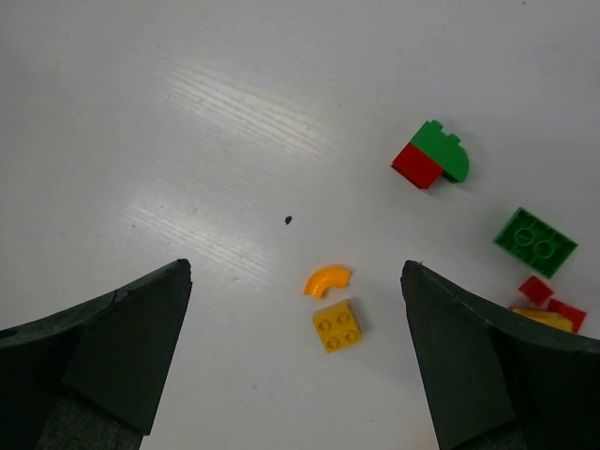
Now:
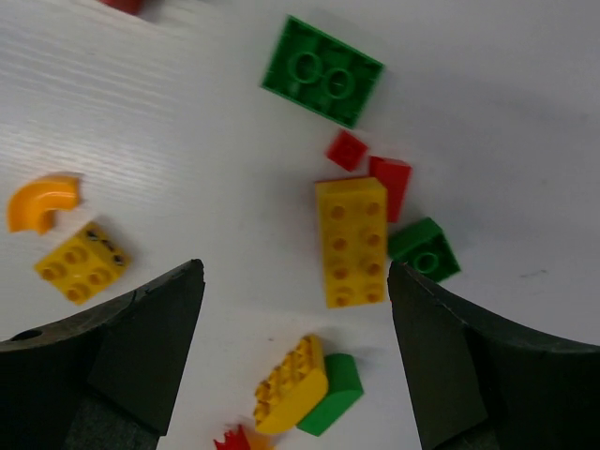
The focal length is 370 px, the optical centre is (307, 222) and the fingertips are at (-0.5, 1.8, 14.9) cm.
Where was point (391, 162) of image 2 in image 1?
[569, 306]
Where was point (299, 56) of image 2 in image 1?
[521, 230]
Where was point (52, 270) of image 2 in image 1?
[324, 324]
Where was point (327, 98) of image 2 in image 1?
[535, 256]
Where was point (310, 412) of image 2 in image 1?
out of view
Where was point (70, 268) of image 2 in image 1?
[334, 325]
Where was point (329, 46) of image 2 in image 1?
[541, 227]
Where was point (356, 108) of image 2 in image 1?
[554, 266]
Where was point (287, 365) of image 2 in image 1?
out of view
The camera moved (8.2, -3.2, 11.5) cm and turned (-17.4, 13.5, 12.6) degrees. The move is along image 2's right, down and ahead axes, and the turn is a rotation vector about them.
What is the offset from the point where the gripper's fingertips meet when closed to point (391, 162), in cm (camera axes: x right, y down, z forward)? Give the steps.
Match in image 1: (569, 306)
Lens distortion: too large to triangulate
Depth by eye ~ 19.2 cm
Right of the camera = (x - centre x) * depth / focal length = (391 - 307) * 19.2 / 370 = 4.4 cm
Down from the camera = (y - centre y) * depth / focal length = (162 - 222) * 19.2 / 370 = -3.1 cm
Offset = (right, down, depth) - fingertips = (4.4, -3.1, 19.2) - (-0.5, 1.8, 14.9) = (4.9, -4.9, 4.3) cm
Between the fingers? no
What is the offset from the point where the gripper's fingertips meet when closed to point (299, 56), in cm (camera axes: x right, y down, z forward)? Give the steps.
Match in image 1: (521, 230)
Lens distortion: small
Without the rotation = (521, 230) rotated by (17.4, -13.5, -12.6) degrees = (410, 84)
Parallax in x = 410 - 299 = 111 px
Pixels from centre = 410 - 307 = 103 px
Depth = (focal length * move right - pixels from centre * move ahead) / parallax = (370 * 8.2 - 103 * 11.5) / 111 = (3034 - 1184.5) / 111 = 1849.5 / 111 = 16.7 cm
Right of the camera = (x - centre x) * depth / focal length = (299 - 307) * 16.7 / 370 = -0.4 cm
Down from the camera = (y - centre y) * depth / focal length = (56 - 222) * 16.7 / 370 = -7.5 cm
Offset = (right, down, depth) - fingertips = (-0.4, -7.5, 16.7) - (-0.5, 1.8, 14.9) = (0.1, -9.3, 1.8) cm
Between the fingers? no
